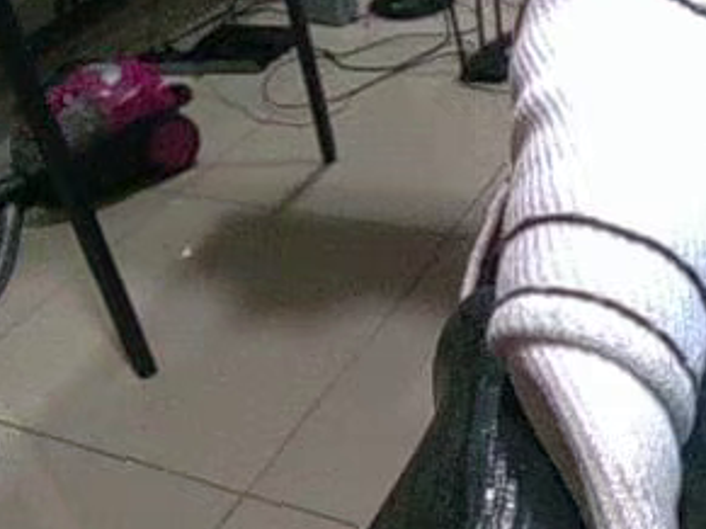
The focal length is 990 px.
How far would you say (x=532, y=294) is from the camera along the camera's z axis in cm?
6.4

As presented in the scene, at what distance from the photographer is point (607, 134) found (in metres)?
0.071

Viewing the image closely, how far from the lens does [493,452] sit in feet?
0.208

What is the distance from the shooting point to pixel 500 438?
6.4cm

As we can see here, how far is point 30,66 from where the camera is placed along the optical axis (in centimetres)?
109.4

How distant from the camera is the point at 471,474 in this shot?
63 mm

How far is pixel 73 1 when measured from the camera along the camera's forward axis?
1135 mm

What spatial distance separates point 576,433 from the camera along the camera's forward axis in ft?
0.206

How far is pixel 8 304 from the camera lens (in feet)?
4.835
